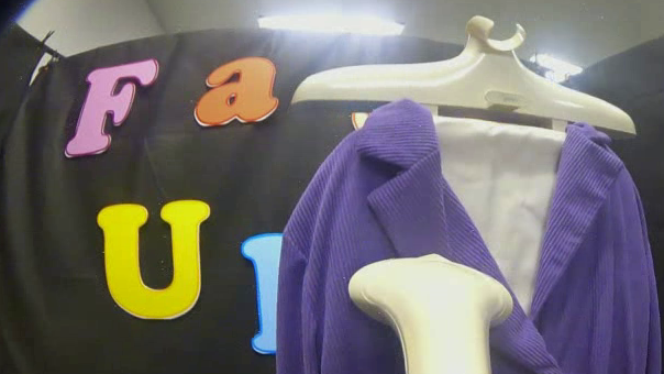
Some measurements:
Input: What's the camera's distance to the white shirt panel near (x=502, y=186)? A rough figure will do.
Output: About 29 centimeters.
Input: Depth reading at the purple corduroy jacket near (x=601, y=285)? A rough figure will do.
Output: About 24 centimeters.
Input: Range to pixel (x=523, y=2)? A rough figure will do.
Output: About 213 centimeters.
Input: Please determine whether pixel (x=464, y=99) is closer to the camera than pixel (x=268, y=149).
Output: Yes.
